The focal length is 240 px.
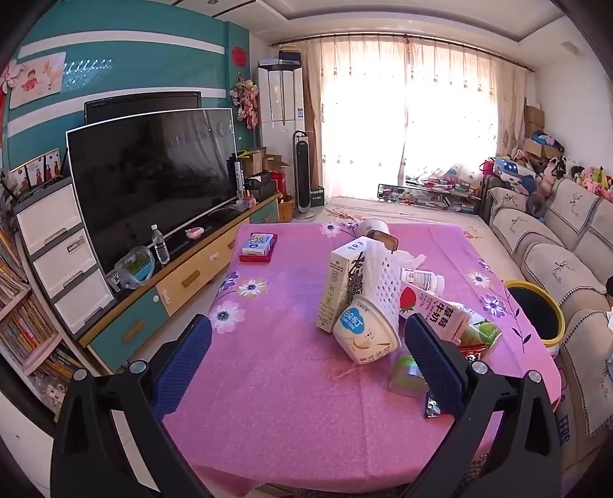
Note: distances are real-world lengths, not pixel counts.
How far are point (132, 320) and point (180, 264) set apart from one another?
0.444 meters

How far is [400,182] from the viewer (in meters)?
2.708

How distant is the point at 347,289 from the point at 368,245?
0.064 metres

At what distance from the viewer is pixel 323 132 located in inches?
107.15

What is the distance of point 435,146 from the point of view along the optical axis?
2359 mm

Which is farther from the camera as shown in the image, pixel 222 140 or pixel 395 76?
pixel 395 76

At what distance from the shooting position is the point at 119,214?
1.046m

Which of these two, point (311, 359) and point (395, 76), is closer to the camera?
point (311, 359)

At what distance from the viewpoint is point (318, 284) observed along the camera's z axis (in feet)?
1.434

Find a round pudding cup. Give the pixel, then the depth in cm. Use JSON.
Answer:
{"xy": [366, 335], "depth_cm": 24.6}

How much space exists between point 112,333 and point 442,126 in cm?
351.1

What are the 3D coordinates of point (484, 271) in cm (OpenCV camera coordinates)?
(41.6, 4.4, 42.6)

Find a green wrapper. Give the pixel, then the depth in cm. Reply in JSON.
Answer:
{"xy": [408, 377], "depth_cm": 21.7}

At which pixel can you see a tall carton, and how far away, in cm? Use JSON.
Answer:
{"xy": [341, 284], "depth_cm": 29.9}

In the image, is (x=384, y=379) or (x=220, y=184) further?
(x=220, y=184)

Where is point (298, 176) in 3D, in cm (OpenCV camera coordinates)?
(-6.2, -83.2, 247.7)

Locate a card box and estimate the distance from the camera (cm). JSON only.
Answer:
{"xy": [259, 247], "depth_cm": 50.6}

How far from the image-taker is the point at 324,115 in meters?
2.610

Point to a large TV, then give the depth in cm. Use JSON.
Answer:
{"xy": [153, 180], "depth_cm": 125.1}

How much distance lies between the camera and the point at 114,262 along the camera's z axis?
1.039 metres

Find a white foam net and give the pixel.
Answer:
(383, 287)

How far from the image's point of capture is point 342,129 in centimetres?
263.8

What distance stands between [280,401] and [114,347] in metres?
1.127
